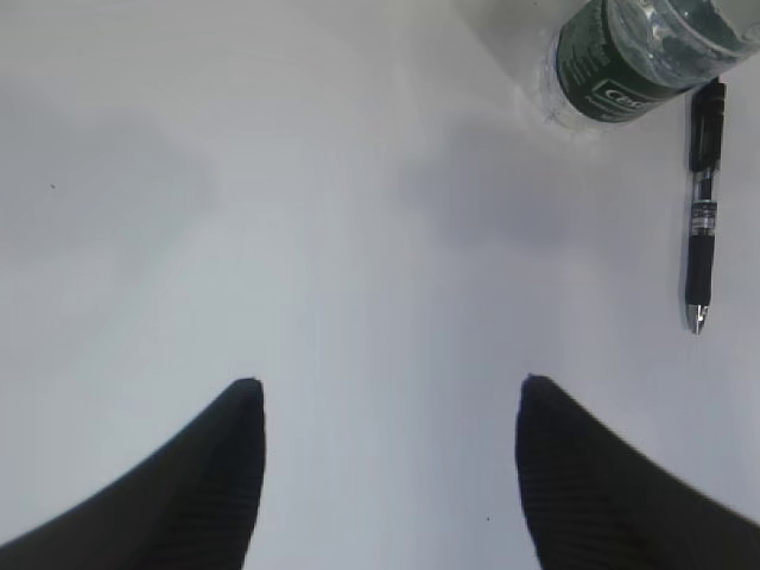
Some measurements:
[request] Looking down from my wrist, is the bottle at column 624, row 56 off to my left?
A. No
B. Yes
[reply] A
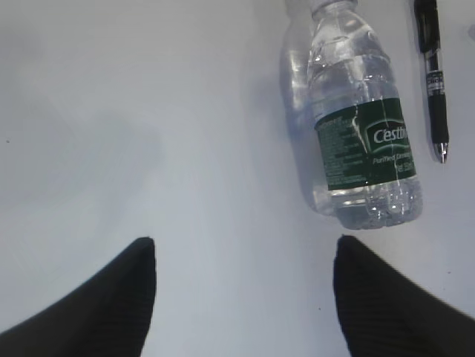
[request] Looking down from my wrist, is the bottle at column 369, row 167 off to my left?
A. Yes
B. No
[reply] B
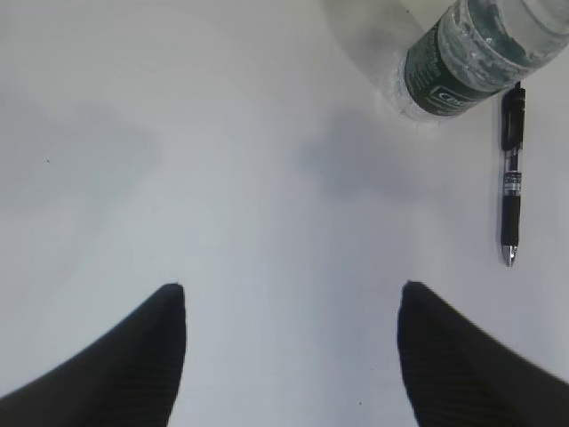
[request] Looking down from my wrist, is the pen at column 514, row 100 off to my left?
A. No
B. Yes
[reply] A
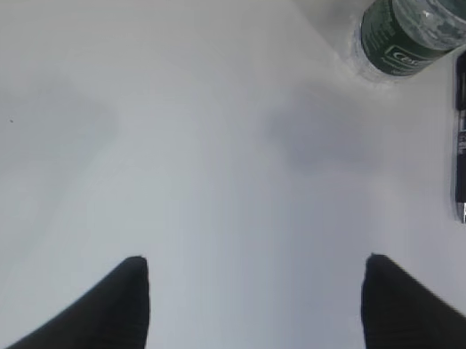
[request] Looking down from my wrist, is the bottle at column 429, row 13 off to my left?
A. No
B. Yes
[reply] A
